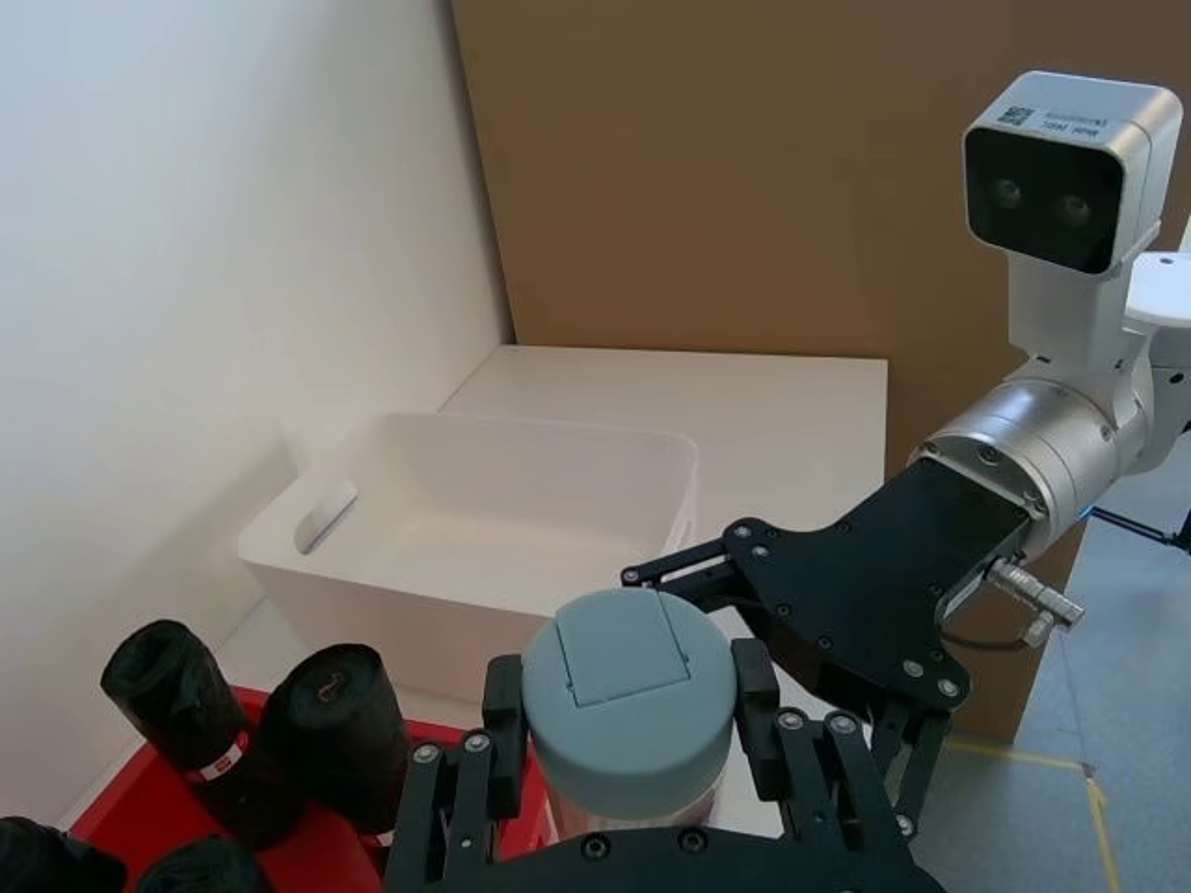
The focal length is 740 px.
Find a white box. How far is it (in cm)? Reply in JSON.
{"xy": [440, 534], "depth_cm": 66.2}
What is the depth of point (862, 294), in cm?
81.6
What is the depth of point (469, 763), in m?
0.154
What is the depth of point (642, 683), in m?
0.169
